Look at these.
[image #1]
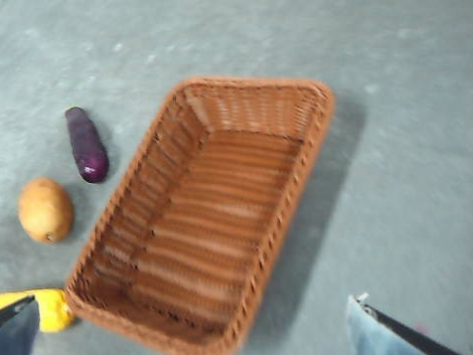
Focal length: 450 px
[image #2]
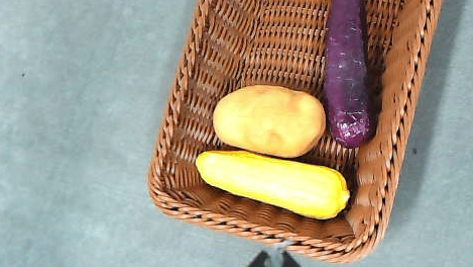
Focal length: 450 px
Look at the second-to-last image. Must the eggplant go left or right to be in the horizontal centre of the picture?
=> right
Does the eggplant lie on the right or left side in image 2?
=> right
